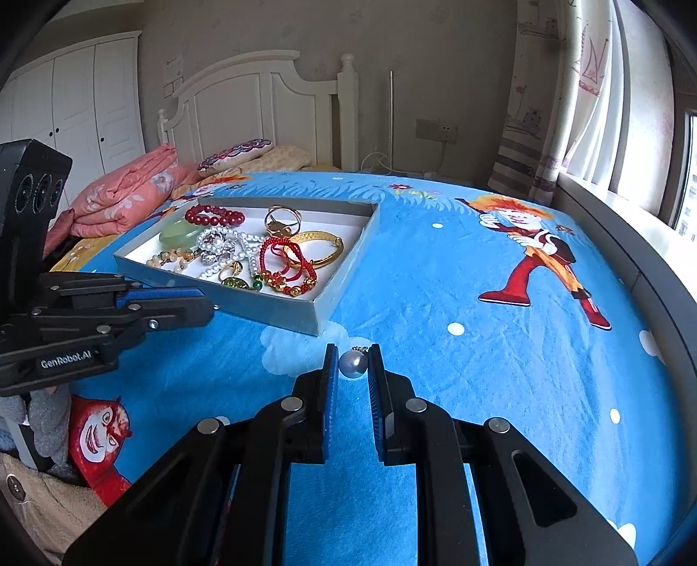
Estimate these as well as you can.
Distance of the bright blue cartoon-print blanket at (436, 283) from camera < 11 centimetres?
no
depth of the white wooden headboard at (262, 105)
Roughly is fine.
around 110 centimetres
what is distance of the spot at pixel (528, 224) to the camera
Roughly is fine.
around 33 centimetres
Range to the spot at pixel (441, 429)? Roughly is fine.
around 7 centimetres
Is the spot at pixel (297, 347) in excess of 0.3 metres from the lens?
no
